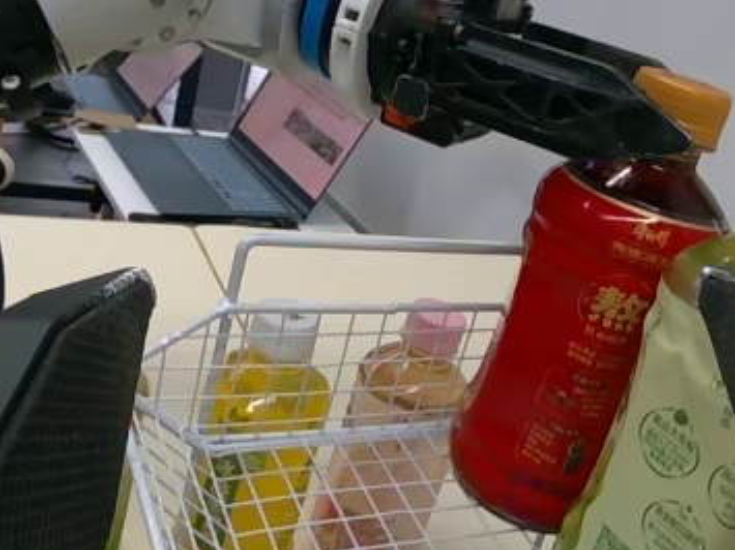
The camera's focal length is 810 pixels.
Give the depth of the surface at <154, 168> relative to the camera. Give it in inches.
44 in

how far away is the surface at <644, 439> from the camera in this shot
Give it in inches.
8 in

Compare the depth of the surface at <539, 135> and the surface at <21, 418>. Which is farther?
The surface at <539, 135>

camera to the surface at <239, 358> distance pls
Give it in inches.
14 in

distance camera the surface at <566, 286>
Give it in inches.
9 in

